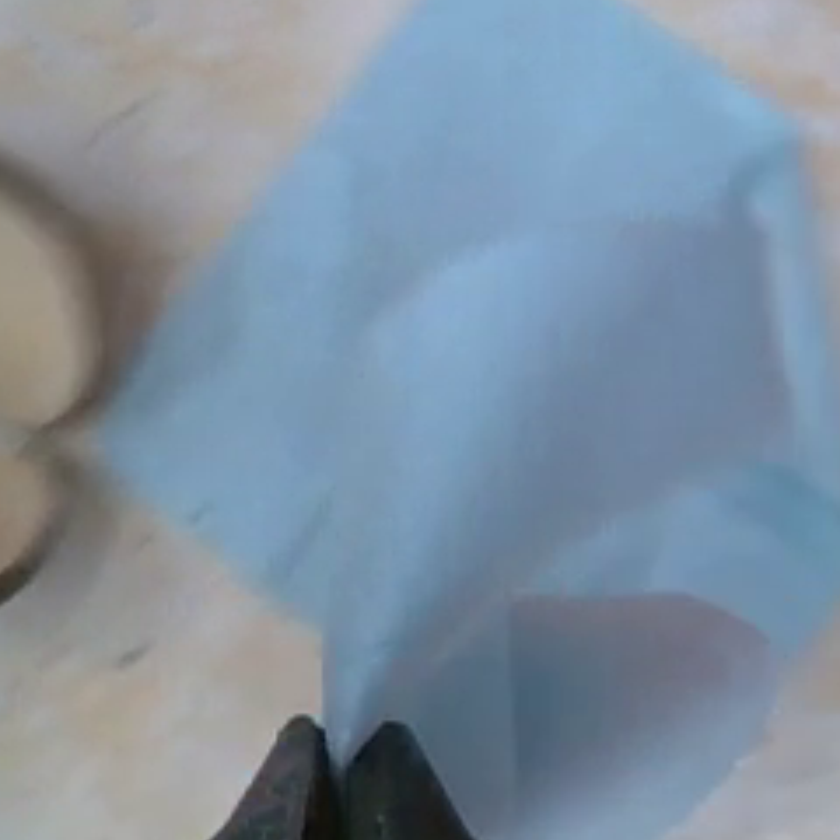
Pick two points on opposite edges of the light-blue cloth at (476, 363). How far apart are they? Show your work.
Real size ≈ 13.7 cm
Opposite edges: (266, 192), (811, 637)
Size in the image = √((811 - 266)² + (637 - 192)²) = 704 px
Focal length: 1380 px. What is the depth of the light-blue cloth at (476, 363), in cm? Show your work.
Distance from the camera = focal length · real size / size in the image = 1380 · 13.7 / 704 = 26.9 cm
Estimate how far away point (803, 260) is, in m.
0.265
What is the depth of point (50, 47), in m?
0.276
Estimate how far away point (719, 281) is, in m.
0.264
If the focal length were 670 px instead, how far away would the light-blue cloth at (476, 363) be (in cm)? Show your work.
Distance from the camera = focal length · real size / size in the image = 670 · 13.7 / 704 = 13.0 cm
